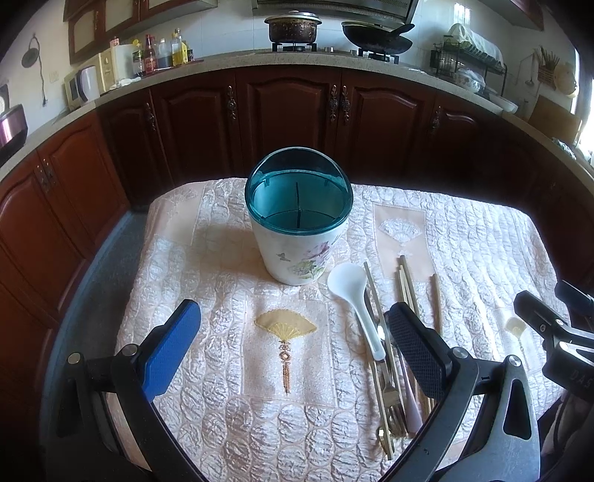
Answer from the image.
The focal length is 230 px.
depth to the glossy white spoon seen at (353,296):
0.294 m.
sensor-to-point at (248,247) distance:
0.336 m.
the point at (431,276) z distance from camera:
0.313 m.
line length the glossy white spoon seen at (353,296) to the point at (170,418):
0.278 m.
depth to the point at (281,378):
0.219 m.
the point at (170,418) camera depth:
0.169 m.
